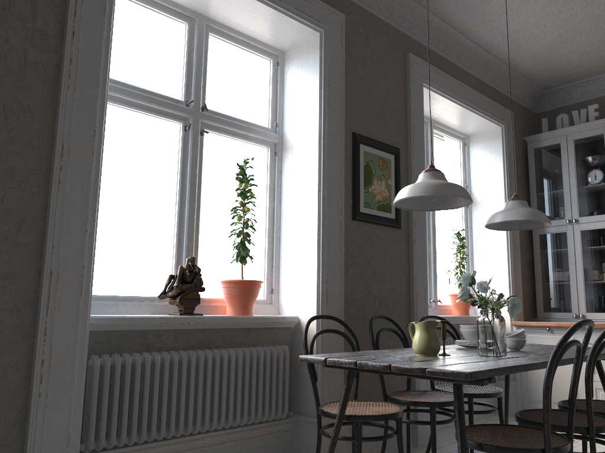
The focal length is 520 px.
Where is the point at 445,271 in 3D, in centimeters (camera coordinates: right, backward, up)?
(263, -1139, -98)

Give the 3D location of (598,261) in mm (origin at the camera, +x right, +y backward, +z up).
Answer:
(2530, -4847, -320)

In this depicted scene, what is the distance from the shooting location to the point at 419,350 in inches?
98.1

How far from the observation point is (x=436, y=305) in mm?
4732

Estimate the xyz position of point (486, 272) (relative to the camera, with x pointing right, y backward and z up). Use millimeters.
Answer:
(1586, -5140, -456)

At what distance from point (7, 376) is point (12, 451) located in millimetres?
284

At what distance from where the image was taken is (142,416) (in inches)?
97.9

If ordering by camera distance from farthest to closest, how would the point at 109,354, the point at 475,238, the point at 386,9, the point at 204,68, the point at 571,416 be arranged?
the point at 475,238
the point at 386,9
the point at 204,68
the point at 109,354
the point at 571,416

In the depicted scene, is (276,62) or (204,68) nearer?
(204,68)

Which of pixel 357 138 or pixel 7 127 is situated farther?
pixel 357 138

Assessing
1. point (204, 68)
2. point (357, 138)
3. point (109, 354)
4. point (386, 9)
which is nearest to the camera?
point (109, 354)

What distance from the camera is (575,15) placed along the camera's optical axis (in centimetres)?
419

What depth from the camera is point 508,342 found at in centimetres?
291

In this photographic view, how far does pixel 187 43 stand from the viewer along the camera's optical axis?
322 cm

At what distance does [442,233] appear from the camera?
11.5 metres

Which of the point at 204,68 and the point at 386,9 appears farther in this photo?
the point at 386,9

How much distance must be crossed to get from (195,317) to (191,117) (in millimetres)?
1207

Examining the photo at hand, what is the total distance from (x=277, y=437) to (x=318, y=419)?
0.51 meters

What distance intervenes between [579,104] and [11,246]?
5409mm

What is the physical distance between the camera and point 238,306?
3.04 m

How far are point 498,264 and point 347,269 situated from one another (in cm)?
224

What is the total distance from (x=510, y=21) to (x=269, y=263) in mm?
2827

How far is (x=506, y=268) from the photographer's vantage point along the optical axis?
5003mm
